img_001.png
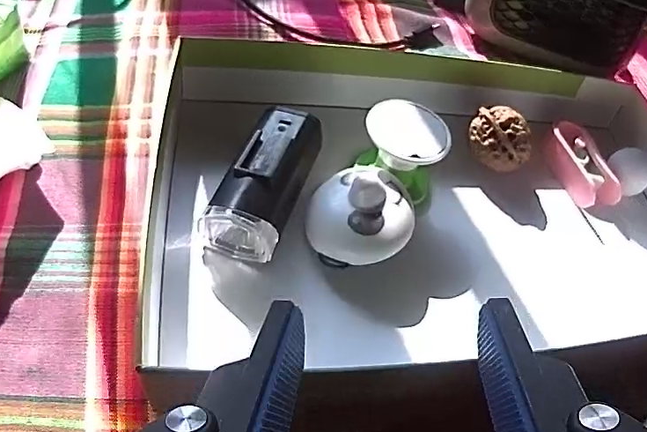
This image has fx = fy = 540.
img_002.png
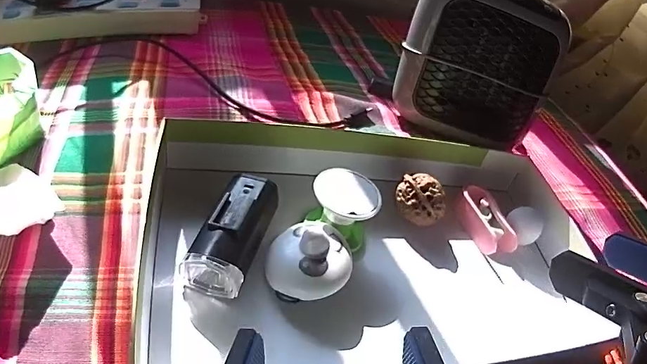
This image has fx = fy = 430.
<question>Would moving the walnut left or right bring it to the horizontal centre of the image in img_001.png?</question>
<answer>Left</answer>
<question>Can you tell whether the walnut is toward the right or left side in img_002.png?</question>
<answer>Right</answer>
